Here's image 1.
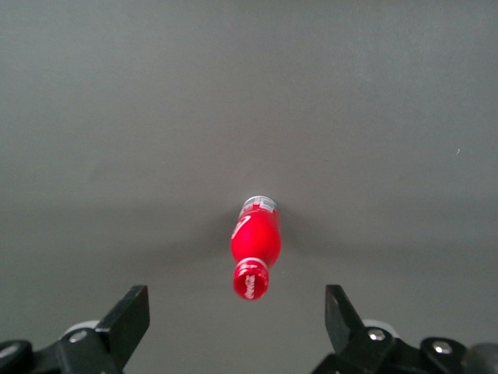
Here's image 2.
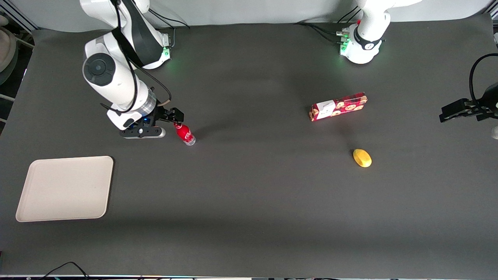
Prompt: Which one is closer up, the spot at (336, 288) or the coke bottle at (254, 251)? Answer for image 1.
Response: The spot at (336, 288), by the look of it.

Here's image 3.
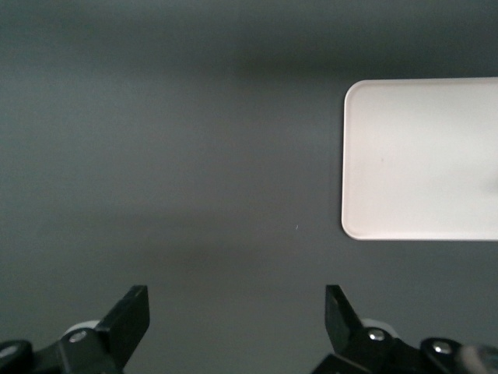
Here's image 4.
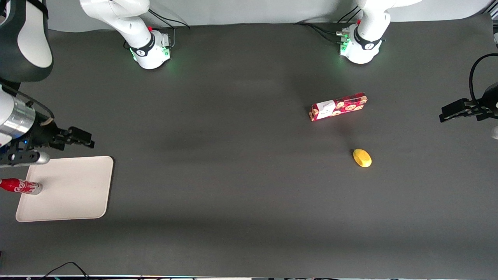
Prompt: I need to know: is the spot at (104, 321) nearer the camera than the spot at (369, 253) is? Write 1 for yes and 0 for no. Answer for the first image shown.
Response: 1

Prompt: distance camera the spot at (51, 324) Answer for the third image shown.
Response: It's 58.9 cm away.

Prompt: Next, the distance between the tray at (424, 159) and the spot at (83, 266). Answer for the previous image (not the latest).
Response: 64.9 cm or so.

